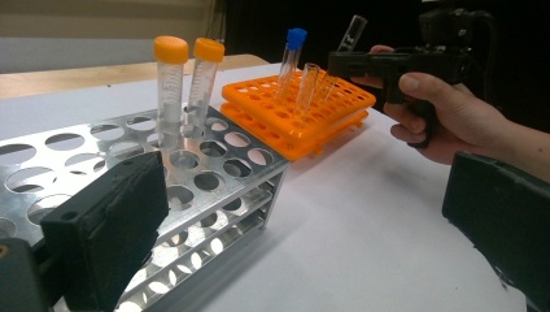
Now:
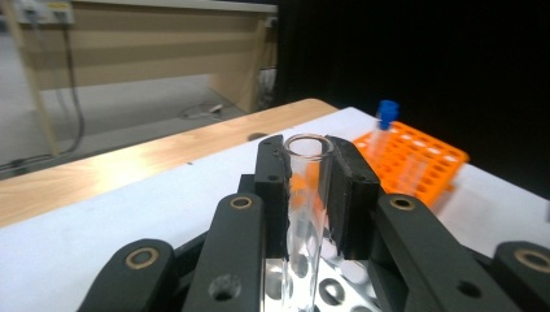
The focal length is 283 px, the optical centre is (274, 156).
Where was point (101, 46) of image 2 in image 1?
out of view
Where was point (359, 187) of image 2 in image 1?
on the gripper
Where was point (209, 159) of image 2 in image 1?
[129, 84]
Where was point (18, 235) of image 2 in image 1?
out of view
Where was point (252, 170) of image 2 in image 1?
hidden
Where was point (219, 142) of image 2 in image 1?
[145, 77]
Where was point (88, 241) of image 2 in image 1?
out of view
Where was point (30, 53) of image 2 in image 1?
out of view
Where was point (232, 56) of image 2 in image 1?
[180, 23]
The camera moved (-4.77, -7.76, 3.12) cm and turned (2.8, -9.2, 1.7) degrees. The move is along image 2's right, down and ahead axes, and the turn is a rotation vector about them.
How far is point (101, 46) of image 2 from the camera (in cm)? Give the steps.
Same point in image 1: out of view, so can't triangulate
Depth by eye ≈ 125.6 cm
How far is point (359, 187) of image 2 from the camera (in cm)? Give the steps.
Same point in image 1: it moves with the camera, so can't triangulate
Depth by eye ≈ 7.8 cm
